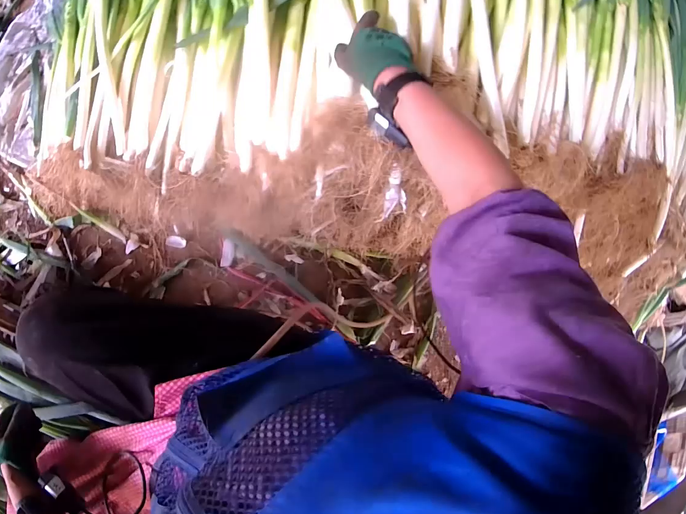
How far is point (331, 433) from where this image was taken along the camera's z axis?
247 millimetres

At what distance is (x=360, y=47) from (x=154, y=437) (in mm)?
575

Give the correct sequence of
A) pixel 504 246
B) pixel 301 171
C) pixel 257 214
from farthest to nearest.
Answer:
pixel 257 214, pixel 301 171, pixel 504 246

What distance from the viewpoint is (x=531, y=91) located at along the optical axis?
0.546 m

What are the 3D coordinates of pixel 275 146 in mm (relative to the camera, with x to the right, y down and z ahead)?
(-113, -192, 624)

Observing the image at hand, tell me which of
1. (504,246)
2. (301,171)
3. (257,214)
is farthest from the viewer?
(257,214)

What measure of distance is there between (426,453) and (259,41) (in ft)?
2.187

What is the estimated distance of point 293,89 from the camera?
1.991 ft

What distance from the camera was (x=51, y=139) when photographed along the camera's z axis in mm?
645

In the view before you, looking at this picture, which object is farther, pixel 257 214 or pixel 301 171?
pixel 257 214

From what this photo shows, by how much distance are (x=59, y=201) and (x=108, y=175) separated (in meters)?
0.236

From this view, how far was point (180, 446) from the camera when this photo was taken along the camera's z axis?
1.114 ft

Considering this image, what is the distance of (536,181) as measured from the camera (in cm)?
65.1

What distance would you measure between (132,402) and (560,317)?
451 mm

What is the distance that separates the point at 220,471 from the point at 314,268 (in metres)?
0.711

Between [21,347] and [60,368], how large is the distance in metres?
0.074

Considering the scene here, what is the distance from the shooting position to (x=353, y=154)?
55.0 cm

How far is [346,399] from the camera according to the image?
279 mm

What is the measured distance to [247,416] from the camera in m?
0.281

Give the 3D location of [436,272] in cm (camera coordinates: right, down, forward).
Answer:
(7.4, 1.3, 29.1)

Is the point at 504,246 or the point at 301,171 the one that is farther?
the point at 301,171

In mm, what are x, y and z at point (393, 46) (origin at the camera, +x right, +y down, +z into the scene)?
(80, -276, 445)
